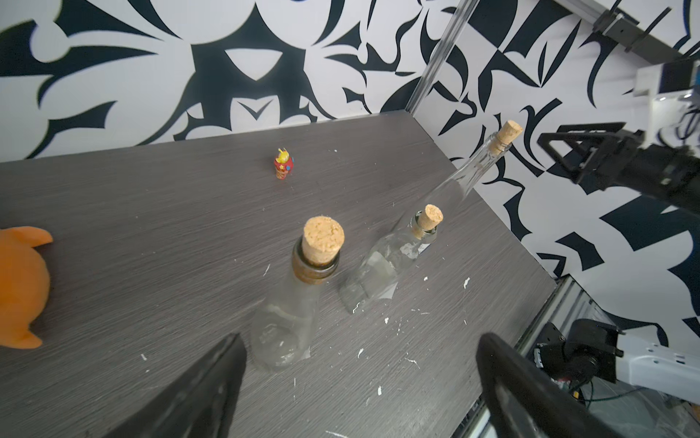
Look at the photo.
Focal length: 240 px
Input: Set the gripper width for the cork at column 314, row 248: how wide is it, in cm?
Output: roughly 2.3 cm
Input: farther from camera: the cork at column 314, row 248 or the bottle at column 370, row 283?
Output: I'd go with the bottle.
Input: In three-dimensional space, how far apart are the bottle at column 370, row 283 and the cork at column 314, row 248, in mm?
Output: Somewhere around 239 mm.
